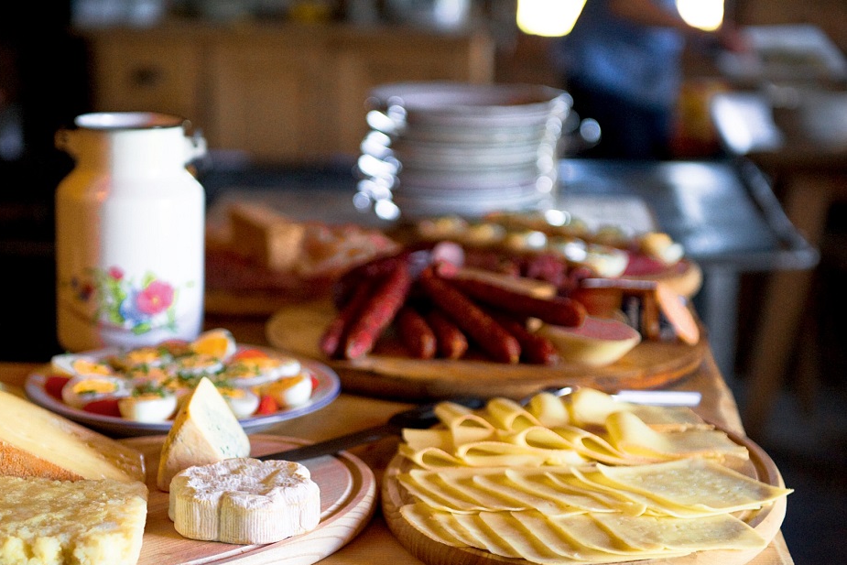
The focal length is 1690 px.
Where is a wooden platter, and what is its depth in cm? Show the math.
Pixel: (474, 373)
Edges: (269, 340), (689, 373)
Apparent size = sqrt((689 - 269)**2 + (373 - 340)**2) = 421 px
Real size ~ 37.1 cm
Depth = focal length * real size / apparent size = 1690 * 37.1 / 421 = 148.9 cm
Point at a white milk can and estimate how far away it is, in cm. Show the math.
Pixel: (130, 233)
Edges: (125, 346), (132, 112)
Apparent size = sqrt((132 - 125)**2 + (346 - 112)**2) = 234 px
Real size ~ 20.4 cm
Depth = focal length * real size / apparent size = 1690 * 20.4 / 234 = 147.3 cm
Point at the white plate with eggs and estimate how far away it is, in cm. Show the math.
Pixel: (170, 377)
Edges: (25, 389), (336, 380)
Apparent size = sqrt((336 - 25)**2 + (389 - 380)**2) = 311 px
Real size ~ 25.3 cm
Depth = focal length * real size / apparent size = 1690 * 25.3 / 311 = 137.5 cm
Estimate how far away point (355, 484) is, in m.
1.219
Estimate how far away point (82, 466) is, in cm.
118.3
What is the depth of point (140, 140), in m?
1.448
